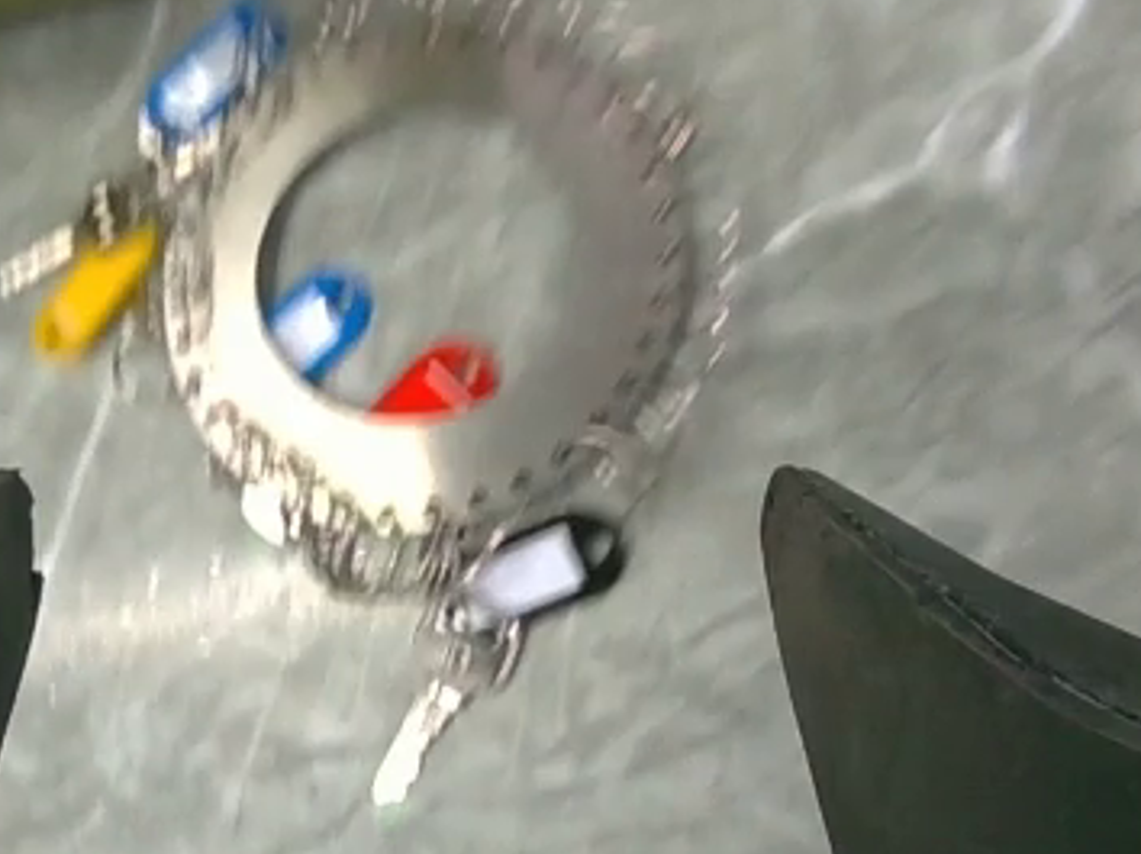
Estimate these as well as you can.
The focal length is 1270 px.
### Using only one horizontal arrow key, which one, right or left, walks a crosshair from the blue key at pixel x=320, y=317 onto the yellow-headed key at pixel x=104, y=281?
Left

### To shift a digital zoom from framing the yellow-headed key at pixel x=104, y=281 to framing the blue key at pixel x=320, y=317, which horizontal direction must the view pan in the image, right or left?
Right

